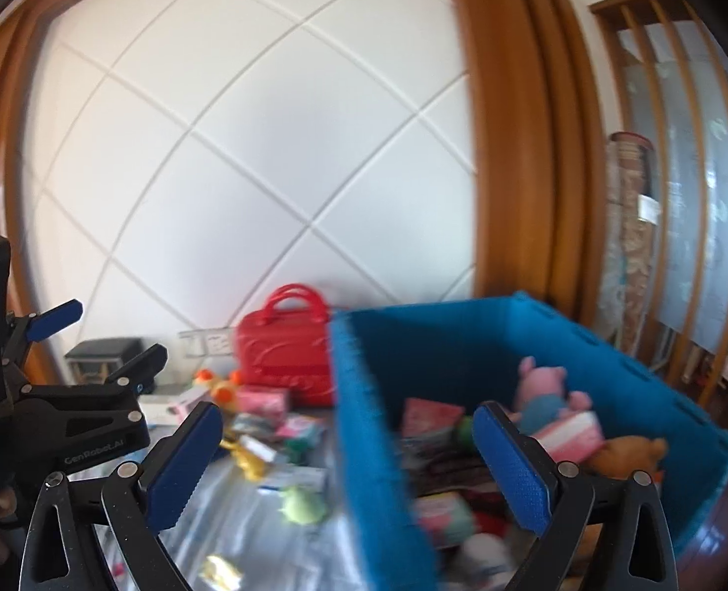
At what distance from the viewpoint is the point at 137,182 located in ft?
2.000

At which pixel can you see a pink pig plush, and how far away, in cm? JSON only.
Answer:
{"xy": [545, 388], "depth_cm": 42.1}

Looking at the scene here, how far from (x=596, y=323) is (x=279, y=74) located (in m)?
1.228

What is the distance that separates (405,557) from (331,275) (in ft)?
2.310

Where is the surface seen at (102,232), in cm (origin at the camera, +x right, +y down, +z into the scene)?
(-73.7, -19.7, 61.9)

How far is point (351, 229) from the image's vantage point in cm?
76.8

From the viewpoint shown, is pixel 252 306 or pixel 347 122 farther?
pixel 252 306

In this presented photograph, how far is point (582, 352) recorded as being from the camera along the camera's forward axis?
1.325 ft

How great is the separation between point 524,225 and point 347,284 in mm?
501

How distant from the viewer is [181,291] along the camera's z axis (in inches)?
28.51

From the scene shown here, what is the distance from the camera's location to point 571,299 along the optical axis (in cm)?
78.3

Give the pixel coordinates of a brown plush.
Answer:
(627, 452)

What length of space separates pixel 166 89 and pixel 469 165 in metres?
0.863

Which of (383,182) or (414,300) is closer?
(383,182)

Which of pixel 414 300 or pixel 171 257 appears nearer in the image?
pixel 171 257

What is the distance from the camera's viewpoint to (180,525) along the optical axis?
353 millimetres

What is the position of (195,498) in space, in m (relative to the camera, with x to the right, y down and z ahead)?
(-0.318, 0.386, 0.420)

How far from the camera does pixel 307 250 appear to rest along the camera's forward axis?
762 mm

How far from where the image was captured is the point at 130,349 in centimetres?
66.9
